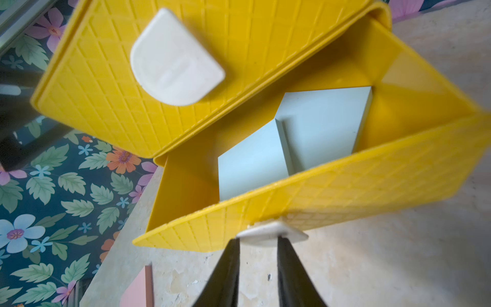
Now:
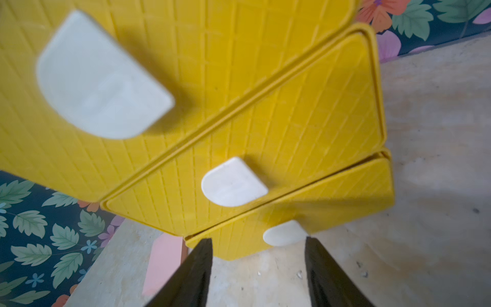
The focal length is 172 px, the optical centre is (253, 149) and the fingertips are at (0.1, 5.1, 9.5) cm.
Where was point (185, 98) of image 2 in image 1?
[229, 72]
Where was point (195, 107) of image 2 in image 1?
[236, 78]
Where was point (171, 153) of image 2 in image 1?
[213, 117]
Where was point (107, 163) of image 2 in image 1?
[163, 126]
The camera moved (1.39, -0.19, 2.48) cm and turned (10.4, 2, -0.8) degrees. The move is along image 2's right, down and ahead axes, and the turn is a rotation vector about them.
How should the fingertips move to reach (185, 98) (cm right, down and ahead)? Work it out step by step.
In image 1: (229, 72)
Lens distortion: small
Corrected for the turn = (229, 72) rotated by (-10.4, -2, 0.8) degrees = (225, 106)
Parallax in x = 225 − 185 = 40 px
Pixels from centre = 225 − 253 = -28 px
Depth = (focal length × move right − pixels from centre × move ahead) / parallax = (172 × 1.39 − (-28) × 2.48) / 40 = (239.08 − (-69.44)) / 40 = 308.52 / 40 = 7.7 cm
Right of the camera ≈ -3.1 cm
Down from the camera ≈ -2.1 cm
From the fingertips = (right, down, depth) − fingertips = (-3.1, -2.1, 7.7) − (0.1, 5.1, 9.5) = (-3.2, -7.2, -1.8) cm
Is that point where the fingertips would close? no
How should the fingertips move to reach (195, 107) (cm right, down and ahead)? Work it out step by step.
In image 1: (236, 78)
Lens distortion: small
Corrected for the turn = (236, 78) rotated by (-10.4, -2, 0.8) degrees = (232, 112)
Parallax in x = 232 − 195 = 37 px
Pixels from centre = 232 − 253 = -21 px
Depth = (focal length × move right − pixels from centre × move ahead) / parallax = (172 × 1.39 − (-21) × 2.48) / 37 = (239.08 − (-52.08)) / 37 = 291.16 / 37 = 7.9 cm
Right of the camera = (x − centre x) × depth / focal length = (195 − 253) × 7.9 / 172 = -2.7 cm
Down from the camera = (y − centre y) × depth / focal length = (107 − 149) × 7.9 / 172 = -1.9 cm
From the fingertips = (right, down, depth) − fingertips = (-2.7, -1.9, 7.9) − (0.1, 5.1, 9.5) = (-2.8, -7.0, -1.6) cm
Is that point where the fingertips would close? no
